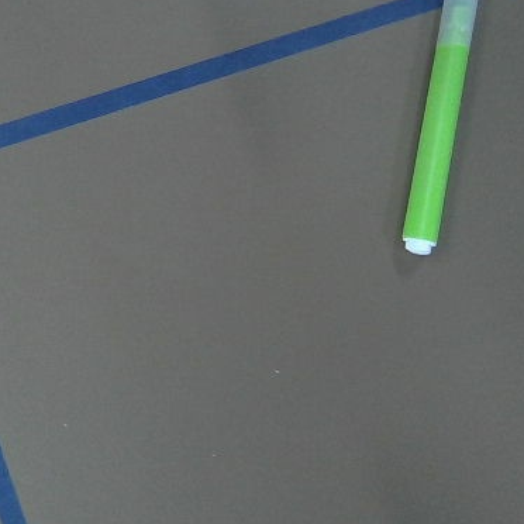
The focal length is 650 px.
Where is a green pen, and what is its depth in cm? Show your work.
Location: (440, 117)
Edges: (424, 110), (458, 115)
Span in pixels = √((458 − 424)² + (115 − 110)²) = 34 px
Real span ≈ 1.6 cm
Distance = focal length × real span ÷ span in pixels = 650 × 1.6 ÷ 34 = 30.6 cm
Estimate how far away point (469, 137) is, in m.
0.32
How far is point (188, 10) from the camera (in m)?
0.31
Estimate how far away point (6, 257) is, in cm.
29.2
